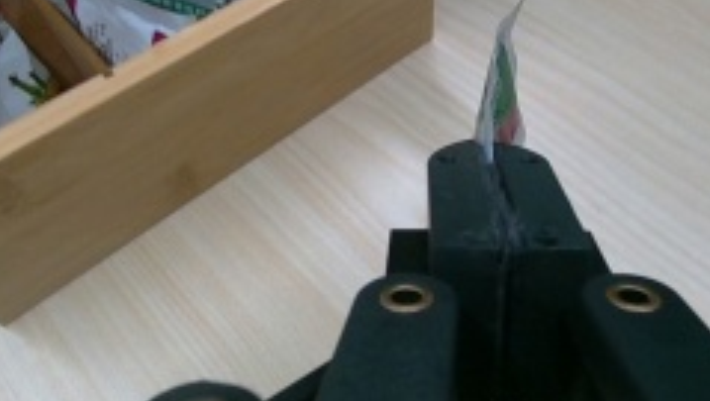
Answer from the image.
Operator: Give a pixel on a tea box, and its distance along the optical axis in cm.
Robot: x=138, y=135, 24.6 cm
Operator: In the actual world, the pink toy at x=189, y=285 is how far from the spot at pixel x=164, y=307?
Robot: No pink toy in view, so I can't say.
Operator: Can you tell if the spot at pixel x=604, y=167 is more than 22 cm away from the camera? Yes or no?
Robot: Yes
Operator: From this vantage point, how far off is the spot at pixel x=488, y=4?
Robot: 34.7 cm
